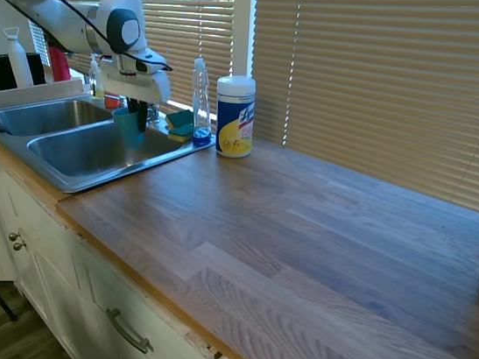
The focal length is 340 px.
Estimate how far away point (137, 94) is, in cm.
86.0
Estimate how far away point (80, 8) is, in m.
0.68
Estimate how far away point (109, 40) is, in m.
0.68
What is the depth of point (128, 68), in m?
0.80
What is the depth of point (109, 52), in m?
0.71
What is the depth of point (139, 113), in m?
0.91
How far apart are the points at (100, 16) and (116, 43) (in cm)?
5.3
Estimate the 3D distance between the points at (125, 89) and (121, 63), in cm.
8.3
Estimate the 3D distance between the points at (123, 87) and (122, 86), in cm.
0.3
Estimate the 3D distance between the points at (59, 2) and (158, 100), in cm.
27.4
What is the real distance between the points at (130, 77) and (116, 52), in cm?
14.3
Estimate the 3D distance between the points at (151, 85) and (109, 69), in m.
0.13
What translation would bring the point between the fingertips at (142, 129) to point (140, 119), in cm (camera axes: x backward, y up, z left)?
3.4, 1.8, -0.2
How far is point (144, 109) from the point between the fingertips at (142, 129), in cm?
6.5
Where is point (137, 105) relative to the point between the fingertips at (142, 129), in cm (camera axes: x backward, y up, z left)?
5.6, 4.9, 0.3
